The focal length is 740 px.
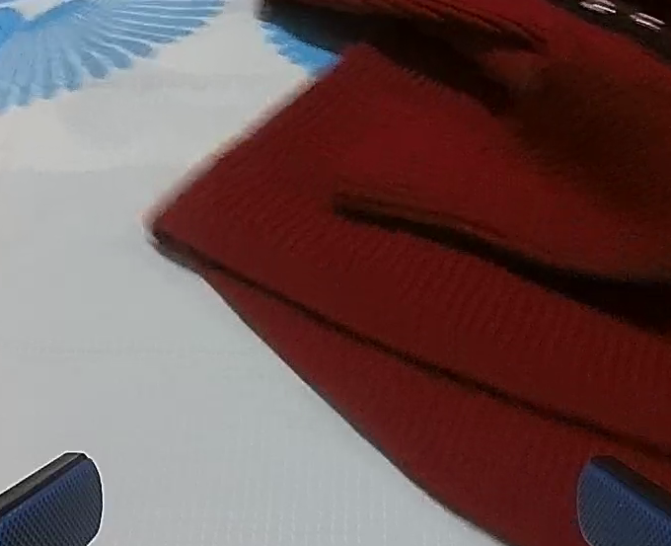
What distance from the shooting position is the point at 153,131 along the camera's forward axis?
0.406 m

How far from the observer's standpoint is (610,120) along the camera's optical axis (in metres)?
0.303

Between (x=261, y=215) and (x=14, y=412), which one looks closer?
(x=14, y=412)

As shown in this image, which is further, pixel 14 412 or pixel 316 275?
pixel 316 275

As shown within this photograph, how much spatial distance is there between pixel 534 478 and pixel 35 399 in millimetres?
202

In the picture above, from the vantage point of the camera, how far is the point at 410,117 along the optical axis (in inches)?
15.35

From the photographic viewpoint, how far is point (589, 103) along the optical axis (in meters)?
0.310

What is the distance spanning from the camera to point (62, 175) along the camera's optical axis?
382mm

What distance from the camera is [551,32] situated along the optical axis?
0.341m

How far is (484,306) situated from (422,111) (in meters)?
0.133

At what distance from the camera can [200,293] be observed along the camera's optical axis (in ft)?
1.071

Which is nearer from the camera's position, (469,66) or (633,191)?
(633,191)

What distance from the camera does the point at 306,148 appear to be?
1.223 ft

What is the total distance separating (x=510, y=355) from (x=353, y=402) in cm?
6.6

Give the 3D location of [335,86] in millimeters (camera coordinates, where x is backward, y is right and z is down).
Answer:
(-406, 0, -105)

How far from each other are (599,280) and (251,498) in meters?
0.173

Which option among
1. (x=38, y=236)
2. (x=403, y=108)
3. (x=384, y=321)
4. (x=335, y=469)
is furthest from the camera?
(x=403, y=108)

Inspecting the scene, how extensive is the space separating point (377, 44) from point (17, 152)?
0.222 metres

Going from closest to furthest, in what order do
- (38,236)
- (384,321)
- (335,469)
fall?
1. (335,469)
2. (384,321)
3. (38,236)

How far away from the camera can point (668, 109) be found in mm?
290

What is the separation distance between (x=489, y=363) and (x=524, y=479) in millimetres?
50

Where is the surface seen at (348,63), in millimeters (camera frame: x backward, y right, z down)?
(-420, 8, -122)

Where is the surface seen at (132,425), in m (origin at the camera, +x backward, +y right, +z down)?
(-0.280, -0.080, 0.060)
